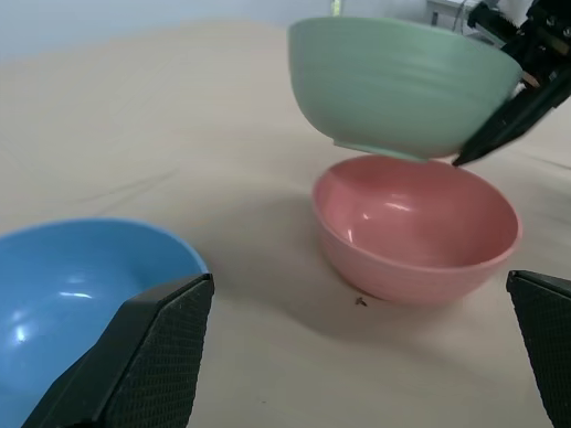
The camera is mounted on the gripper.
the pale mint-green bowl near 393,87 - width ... 6.5 cm
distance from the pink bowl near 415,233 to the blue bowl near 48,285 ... 23.6 cm
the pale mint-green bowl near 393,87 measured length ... 10.9 cm
